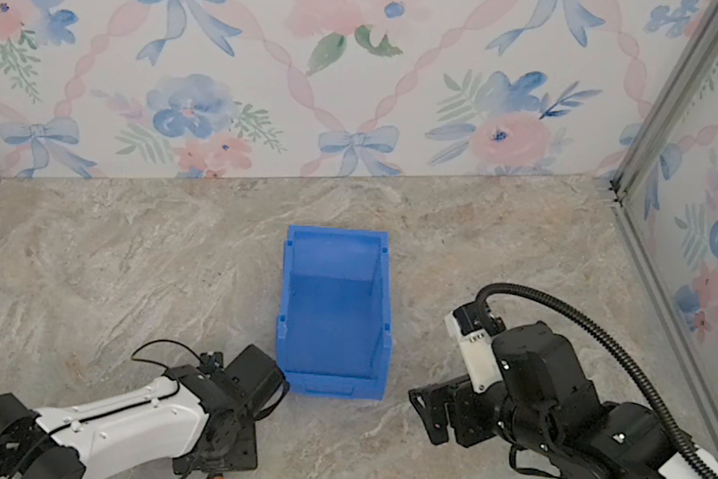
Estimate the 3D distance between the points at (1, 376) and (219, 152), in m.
0.525
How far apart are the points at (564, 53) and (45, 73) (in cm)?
82.9
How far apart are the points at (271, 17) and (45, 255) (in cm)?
53.8
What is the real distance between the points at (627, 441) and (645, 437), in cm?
1.5
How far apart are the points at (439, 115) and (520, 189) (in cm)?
21.7
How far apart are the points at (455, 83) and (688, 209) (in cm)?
42.8
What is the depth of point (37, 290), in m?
1.081
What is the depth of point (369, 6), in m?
0.997
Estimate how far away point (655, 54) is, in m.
1.050
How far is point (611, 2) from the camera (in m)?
0.986
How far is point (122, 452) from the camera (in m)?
0.543
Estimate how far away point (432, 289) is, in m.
1.079
